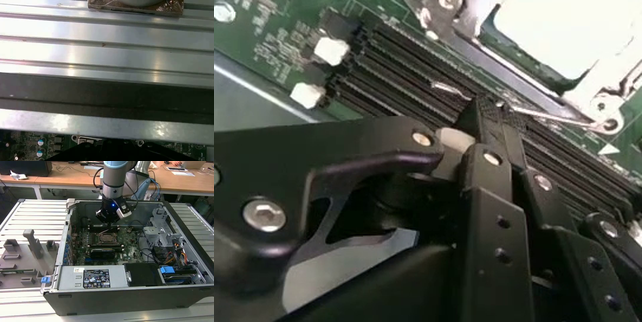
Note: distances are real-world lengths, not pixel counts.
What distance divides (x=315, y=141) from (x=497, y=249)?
4.0 centimetres

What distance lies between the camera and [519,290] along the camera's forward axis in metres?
0.076

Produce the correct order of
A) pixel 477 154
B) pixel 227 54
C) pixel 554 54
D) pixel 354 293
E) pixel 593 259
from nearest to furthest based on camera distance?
pixel 354 293 < pixel 593 259 < pixel 477 154 < pixel 554 54 < pixel 227 54

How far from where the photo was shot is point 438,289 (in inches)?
3.08

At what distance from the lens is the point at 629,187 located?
19.7 centimetres

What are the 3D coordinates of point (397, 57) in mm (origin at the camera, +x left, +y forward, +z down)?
(11, 175, -38)

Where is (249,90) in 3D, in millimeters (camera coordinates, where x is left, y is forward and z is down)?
(68, 181, -27)

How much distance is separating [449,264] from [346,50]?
102mm

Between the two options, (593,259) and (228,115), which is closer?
(593,259)

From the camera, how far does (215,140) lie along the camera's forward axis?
8.0cm

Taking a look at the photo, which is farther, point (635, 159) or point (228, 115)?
point (635, 159)

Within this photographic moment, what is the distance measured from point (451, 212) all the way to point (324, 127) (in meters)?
0.033

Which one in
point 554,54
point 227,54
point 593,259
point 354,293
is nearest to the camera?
point 354,293

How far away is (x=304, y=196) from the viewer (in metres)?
0.079

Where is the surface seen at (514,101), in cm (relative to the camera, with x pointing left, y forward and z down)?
(-3.4, 18.3, -2.3)

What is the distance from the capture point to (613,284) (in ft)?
0.289

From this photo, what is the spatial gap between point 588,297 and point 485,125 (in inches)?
2.66

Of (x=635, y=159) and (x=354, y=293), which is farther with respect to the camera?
(x=635, y=159)

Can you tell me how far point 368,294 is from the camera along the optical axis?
0.072 metres

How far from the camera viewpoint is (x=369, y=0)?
0.165 m

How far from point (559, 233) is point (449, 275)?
0.030 meters

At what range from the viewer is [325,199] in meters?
0.095
